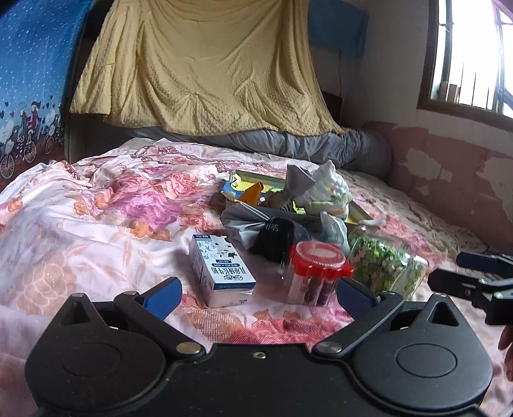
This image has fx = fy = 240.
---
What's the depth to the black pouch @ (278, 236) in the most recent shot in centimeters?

37.0 cm from the camera.

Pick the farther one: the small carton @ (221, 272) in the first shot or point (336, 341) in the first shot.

Probably the small carton @ (221, 272) in the first shot.

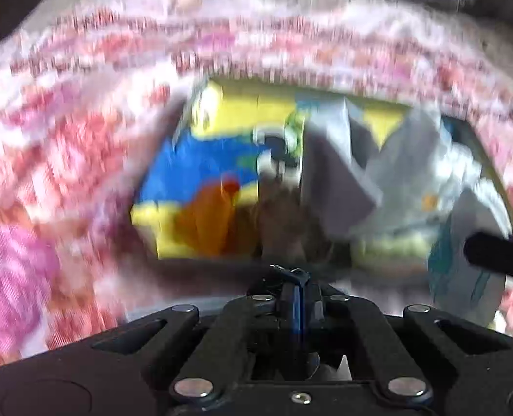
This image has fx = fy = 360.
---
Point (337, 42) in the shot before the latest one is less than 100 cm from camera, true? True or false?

false

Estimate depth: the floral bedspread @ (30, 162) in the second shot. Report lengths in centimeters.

Estimated at 34.1 cm.

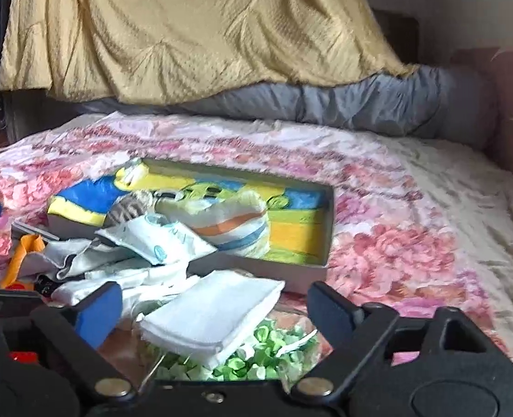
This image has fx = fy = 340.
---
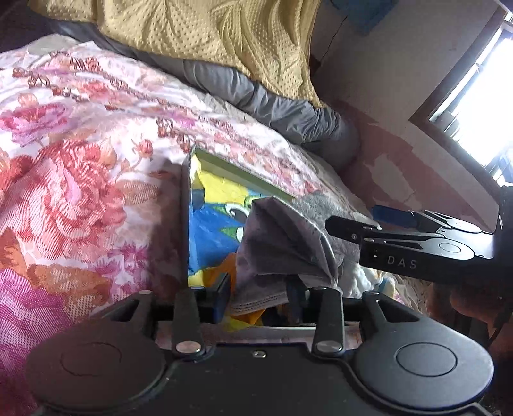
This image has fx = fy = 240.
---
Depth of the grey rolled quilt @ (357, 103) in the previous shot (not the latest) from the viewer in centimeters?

Approximately 120.9 cm.

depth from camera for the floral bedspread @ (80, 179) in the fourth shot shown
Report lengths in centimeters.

Roughly 17.7 cm.

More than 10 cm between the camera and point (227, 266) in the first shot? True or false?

true

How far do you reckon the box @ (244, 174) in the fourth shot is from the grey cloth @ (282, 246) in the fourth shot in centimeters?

Estimated: 26.2 cm.

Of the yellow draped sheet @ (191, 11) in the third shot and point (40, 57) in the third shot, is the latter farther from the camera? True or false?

false

